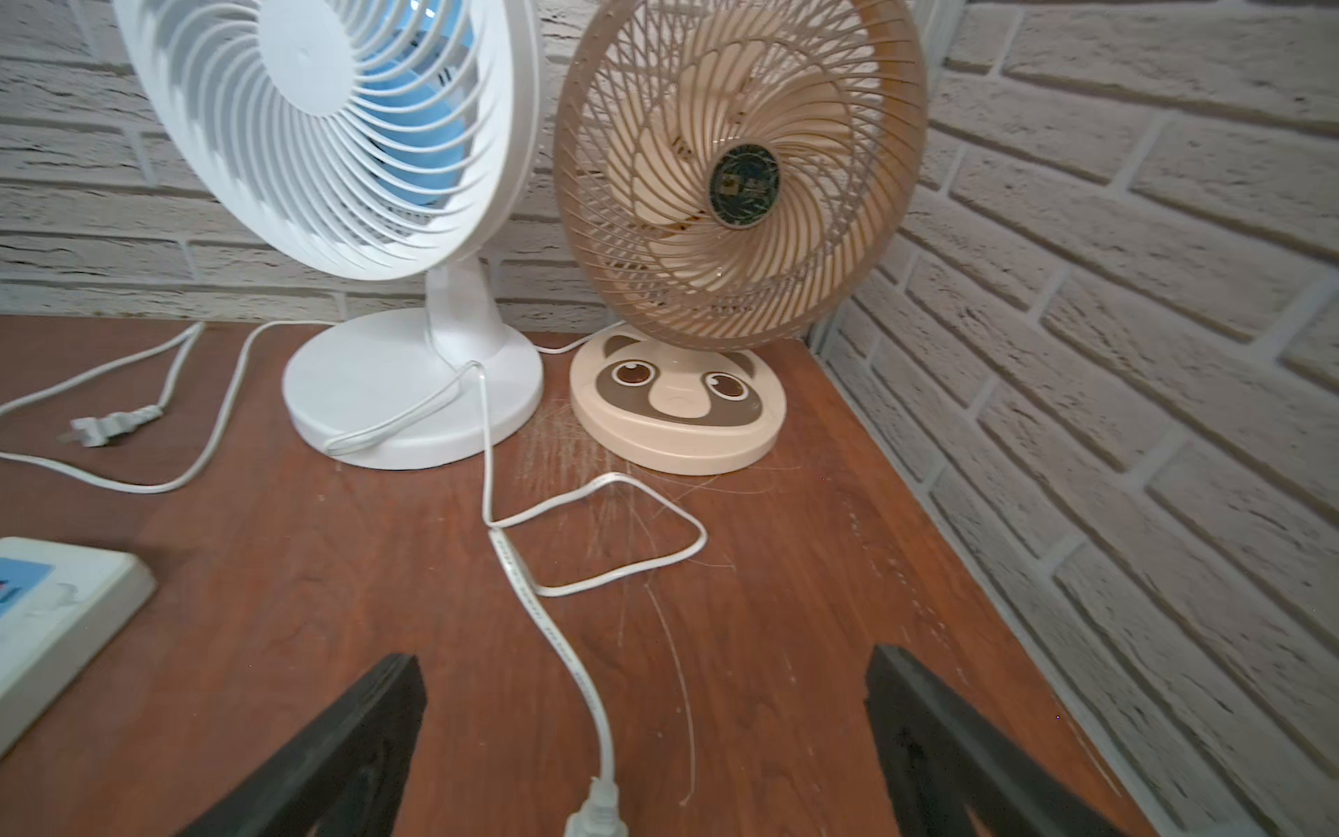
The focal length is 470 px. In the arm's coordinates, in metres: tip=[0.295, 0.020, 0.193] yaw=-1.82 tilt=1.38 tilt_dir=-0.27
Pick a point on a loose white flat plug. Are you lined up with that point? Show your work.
Loose white flat plug: pixel (596, 808)
Where the gripper would land if lowered straight down: below the image
Offset right in the image ≈ -0.012 m
Offset up in the image ≈ 0.023 m
Image right, in the arm's axes = (cos(yaw), sin(yaw)) = (cos(-1.82), sin(-1.82)) = (-0.247, -0.969)
Image up, in the arm's axes = (-sin(yaw), cos(yaw)) = (0.969, -0.247)
Move = offset right × image right + offset up × image up = -0.012 × (-0.247, -0.969) + 0.023 × (0.969, -0.247) = (0.025, 0.006) m
New position = tip + move = (0.295, 0.020) + (0.025, 0.006) = (0.320, 0.026) m
Distance to move = √(0.025² + 0.006²) = 0.026 m
Lined up (within 0.02 m)? 0.026 ≥ 0.02, so no
